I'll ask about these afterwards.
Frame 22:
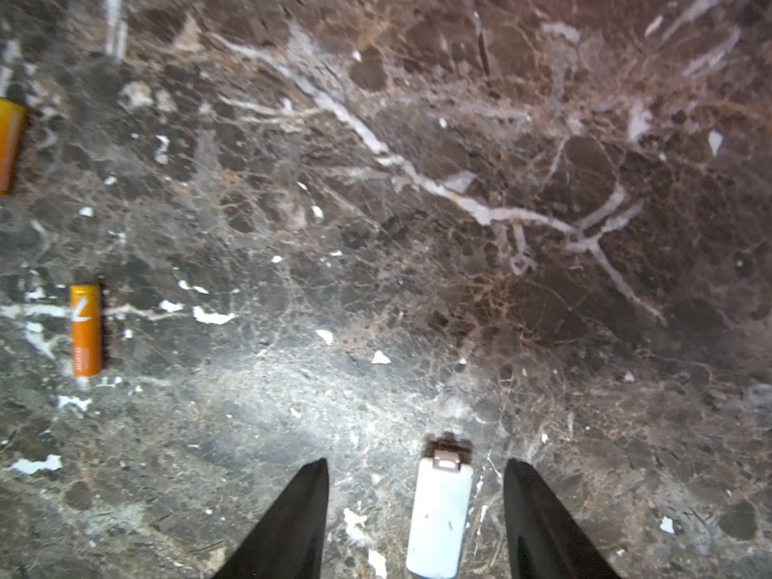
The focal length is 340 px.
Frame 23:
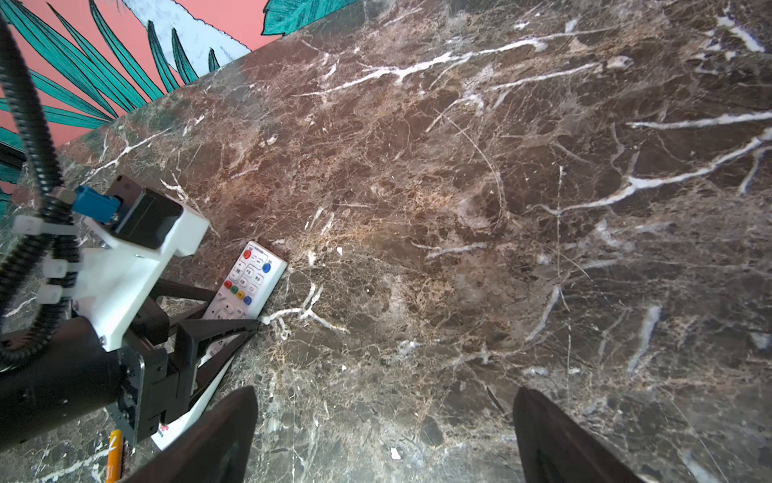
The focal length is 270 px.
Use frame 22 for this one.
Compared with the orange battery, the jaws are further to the right in the image.
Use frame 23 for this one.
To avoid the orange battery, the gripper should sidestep right.
